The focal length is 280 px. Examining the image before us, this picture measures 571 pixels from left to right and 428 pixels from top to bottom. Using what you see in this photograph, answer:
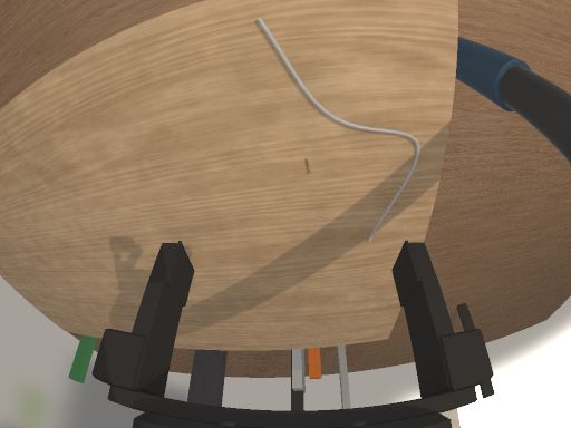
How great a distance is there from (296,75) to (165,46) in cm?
18.0

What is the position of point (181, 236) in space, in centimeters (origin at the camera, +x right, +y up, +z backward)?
(-21.4, -4.7, -53.9)

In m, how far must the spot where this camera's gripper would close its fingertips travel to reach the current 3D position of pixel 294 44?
0.30

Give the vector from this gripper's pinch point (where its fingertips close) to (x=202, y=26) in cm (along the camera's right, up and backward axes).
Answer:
(-10.8, 25.5, -16.4)

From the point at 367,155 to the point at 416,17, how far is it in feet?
0.73

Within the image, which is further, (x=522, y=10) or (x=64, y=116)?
(x=522, y=10)

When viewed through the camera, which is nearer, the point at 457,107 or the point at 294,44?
the point at 294,44

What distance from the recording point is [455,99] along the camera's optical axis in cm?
107.1

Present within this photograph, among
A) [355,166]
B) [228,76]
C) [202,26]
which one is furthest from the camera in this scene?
[355,166]

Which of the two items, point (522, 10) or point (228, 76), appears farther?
point (522, 10)

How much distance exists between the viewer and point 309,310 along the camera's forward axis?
74.1 cm

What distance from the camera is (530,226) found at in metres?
1.66

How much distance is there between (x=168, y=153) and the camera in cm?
40.8

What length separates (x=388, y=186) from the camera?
45.1cm

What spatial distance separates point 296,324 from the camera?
31.79 inches

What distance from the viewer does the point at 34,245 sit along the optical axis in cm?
58.8

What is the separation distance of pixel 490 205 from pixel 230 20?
1.92 metres

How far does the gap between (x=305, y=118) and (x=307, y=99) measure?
29 mm

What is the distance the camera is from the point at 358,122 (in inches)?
14.70

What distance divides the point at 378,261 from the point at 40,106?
29.70 inches

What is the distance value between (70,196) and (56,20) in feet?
3.66

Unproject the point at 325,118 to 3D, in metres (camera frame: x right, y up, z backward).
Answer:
(0.056, 0.135, -0.372)

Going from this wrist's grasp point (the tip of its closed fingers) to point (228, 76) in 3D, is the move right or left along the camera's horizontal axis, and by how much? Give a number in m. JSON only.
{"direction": "left", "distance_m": 0.079}

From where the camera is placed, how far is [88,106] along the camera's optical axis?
1.116ft

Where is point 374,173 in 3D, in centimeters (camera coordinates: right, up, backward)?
(14.5, 6.7, -43.3)

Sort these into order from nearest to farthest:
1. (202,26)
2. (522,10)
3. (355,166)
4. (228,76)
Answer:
(202,26) → (228,76) → (355,166) → (522,10)
